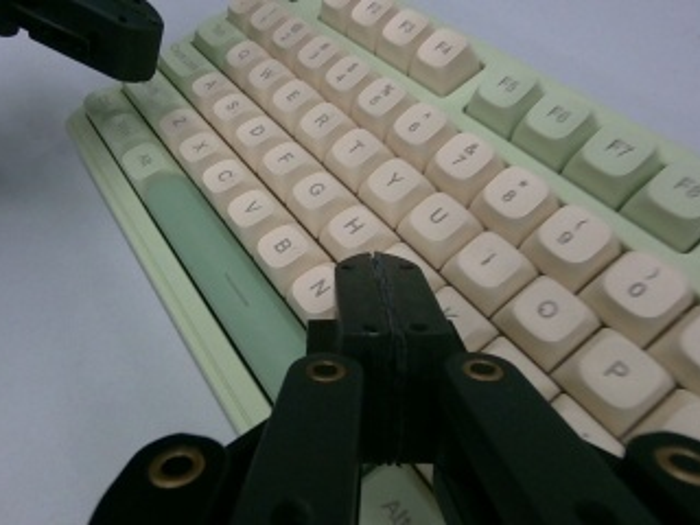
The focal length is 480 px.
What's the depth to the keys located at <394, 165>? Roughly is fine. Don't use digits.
six inches
